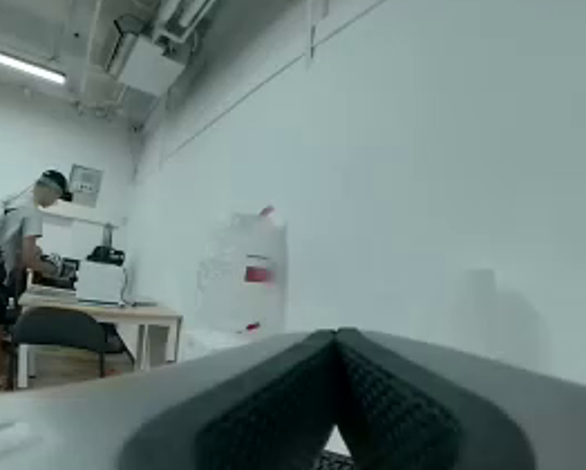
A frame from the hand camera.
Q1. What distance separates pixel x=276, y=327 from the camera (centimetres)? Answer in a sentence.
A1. The distance from the camera to pixel x=276, y=327 is 142 cm.

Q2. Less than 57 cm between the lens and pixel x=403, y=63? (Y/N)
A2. N.

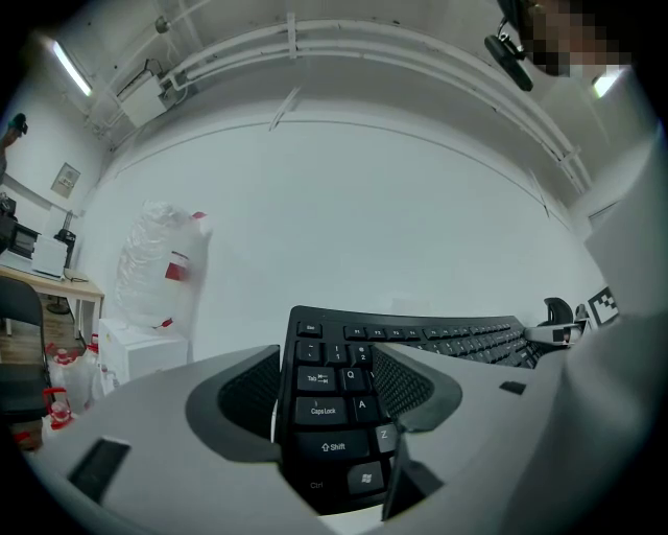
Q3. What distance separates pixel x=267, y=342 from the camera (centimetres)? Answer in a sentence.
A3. The distance from the camera to pixel x=267, y=342 is 52 cm.

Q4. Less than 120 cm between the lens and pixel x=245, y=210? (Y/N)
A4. Y.

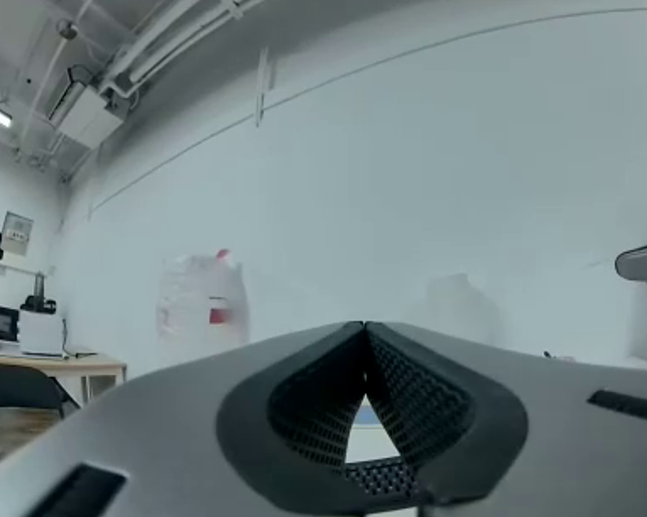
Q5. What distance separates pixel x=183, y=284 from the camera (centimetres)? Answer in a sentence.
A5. The distance from the camera to pixel x=183, y=284 is 97 cm.

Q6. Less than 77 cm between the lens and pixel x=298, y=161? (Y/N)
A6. N.

